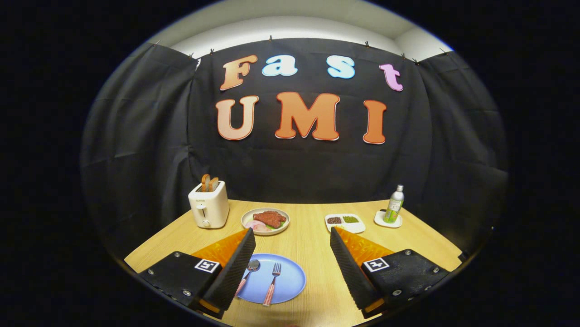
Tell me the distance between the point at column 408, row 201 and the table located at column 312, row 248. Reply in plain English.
roughly 89 centimetres
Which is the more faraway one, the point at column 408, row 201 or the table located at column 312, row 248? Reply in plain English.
The point at column 408, row 201.
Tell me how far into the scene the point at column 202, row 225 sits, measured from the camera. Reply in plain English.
Around 46 centimetres.
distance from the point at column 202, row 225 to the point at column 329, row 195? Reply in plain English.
They're about 71 centimetres apart.
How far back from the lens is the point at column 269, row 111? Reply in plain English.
Its depth is about 78 centimetres.
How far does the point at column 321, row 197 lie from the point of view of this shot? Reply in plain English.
Its depth is about 88 centimetres.
